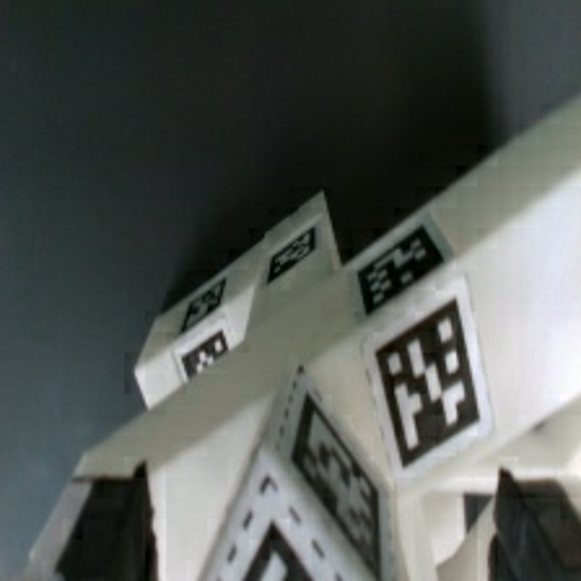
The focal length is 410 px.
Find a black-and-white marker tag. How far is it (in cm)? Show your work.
Pixel: (426, 374)
Edge pixels: (373, 390), (481, 363)
Size in the image = √((481 - 373)² + (390 - 363)²) = 111 px
Actual size ≈ 2.6 cm
Distance from the camera = focal length · actual size / size in the image = 410 · 2.6 / 111 = 9.6 cm
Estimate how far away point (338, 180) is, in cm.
19.1
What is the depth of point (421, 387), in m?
0.099
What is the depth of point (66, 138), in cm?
19.2
